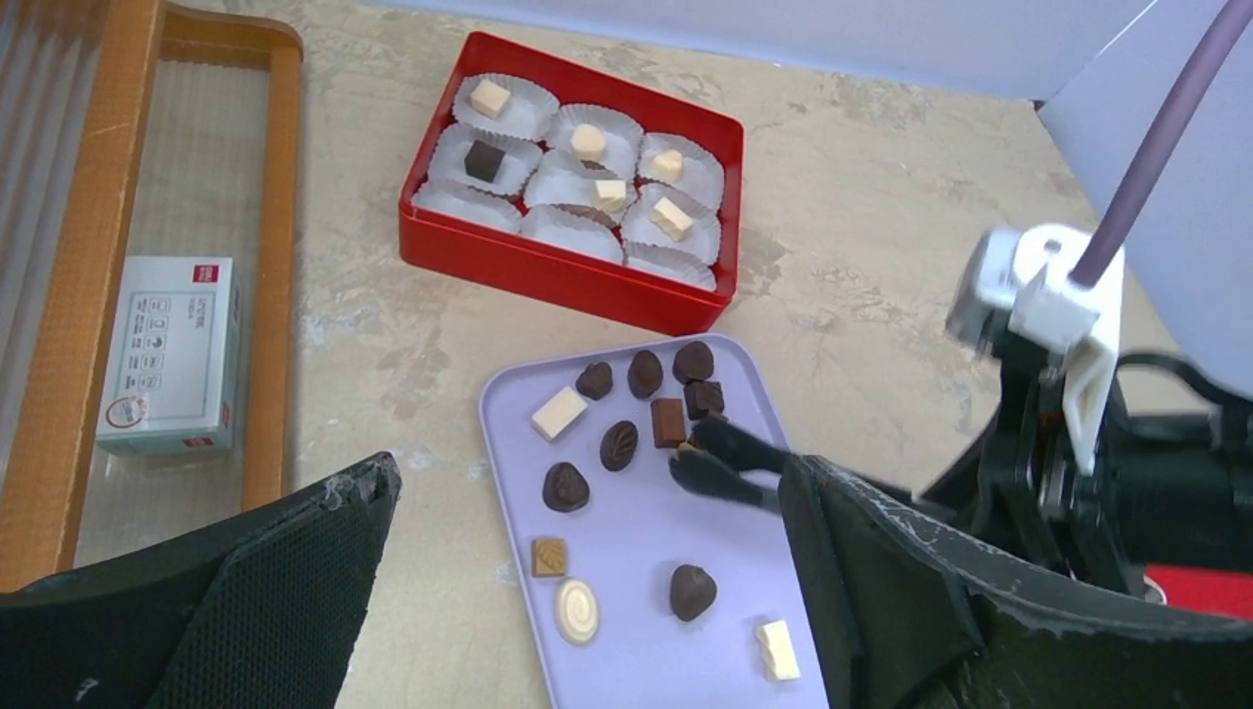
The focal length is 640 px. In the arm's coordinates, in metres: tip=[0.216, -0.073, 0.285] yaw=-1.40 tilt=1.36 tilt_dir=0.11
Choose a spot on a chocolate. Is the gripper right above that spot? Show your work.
Chocolate: pixel (568, 491)
Where the gripper would land: (493, 623)
Error right in the picture ≈ 0.038 m
Error up in the picture ≈ 0.079 m
Picture right, in the arm's axes = (cos(yaw), sin(yaw)) = (cos(-1.40), sin(-1.40)) = (0.170, -0.985)
Picture up, in the arm's axes = (-sin(yaw), cos(yaw)) = (0.985, 0.170)
Move = error right * picture right + error up * picture up = 0.038 * (0.170, -0.985) + 0.079 * (0.985, 0.170) = (0.084, -0.024) m
Target = tip + move = (0.216, -0.073) + (0.084, -0.024) = (0.300, -0.097) m
Distance to move = sqrt(0.084^2 + (-0.024)^2) = 0.087 m
Lined up (within 0.02 m)? 0.087 >= 0.02, so no
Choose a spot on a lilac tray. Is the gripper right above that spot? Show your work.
Lilac tray: pixel (659, 660)
Where the gripper would land: (493, 623)
Error right in the picture ≈ 0.104 m
Error up in the picture ≈ -0.018 m
Picture right, in the arm's axes = (cos(yaw), sin(yaw)) = (cos(-1.40), sin(-1.40)) = (0.170, -0.985)
Picture up, in the arm's axes = (-sin(yaw), cos(yaw)) = (0.985, 0.170)
Move = error right * picture right + error up * picture up = 0.104 * (0.170, -0.985) + (-0.018) * (0.985, 0.170) = (0.000, -0.105) m
Target = tip + move = (0.216, -0.073) + (0.000, -0.105) = (0.216, -0.178) m
Distance to move = sqrt(0.000^2 + (-0.105)^2) = 0.105 m
Lined up (within 0.02 m)? 0.105 >= 0.02, so no
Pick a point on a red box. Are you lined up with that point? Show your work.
Red box: pixel (454, 247)
Where the gripper would land: (493, 623)
Error right in the picture ≈ -0.058 m
Error up in the picture ≈ 0.239 m
Picture right, in the arm's axes = (cos(yaw), sin(yaw)) = (cos(-1.40), sin(-1.40)) = (0.170, -0.985)
Picture up, in the arm's axes = (-sin(yaw), cos(yaw)) = (0.985, 0.170)
Move = error right * picture right + error up * picture up = -0.058 * (0.170, -0.985) + 0.239 * (0.985, 0.170) = (0.226, 0.098) m
Target = tip + move = (0.216, -0.073) + (0.226, 0.098) = (0.442, 0.025) m
Distance to move = sqrt(0.226^2 + 0.098^2) = 0.246 m
Lined up (within 0.02 m)? 0.246 >= 0.02, so no
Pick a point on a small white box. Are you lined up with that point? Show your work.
Small white box: pixel (167, 402)
Where the gripper would land: (493, 623)
Error right in the picture ≈ -0.185 m
Error up in the picture ≈ 0.093 m
Picture right, in the arm's axes = (cos(yaw), sin(yaw)) = (cos(-1.40), sin(-1.40)) = (0.170, -0.985)
Picture up, in the arm's axes = (-sin(yaw), cos(yaw)) = (0.985, 0.170)
Move = error right * picture right + error up * picture up = -0.185 * (0.170, -0.985) + 0.093 * (0.985, 0.170) = (0.060, 0.198) m
Target = tip + move = (0.216, -0.073) + (0.060, 0.198) = (0.276, 0.125) m
Distance to move = sqrt(0.060^2 + 0.198^2) = 0.207 m
Lined up (within 0.02 m)? 0.207 >= 0.02, so no
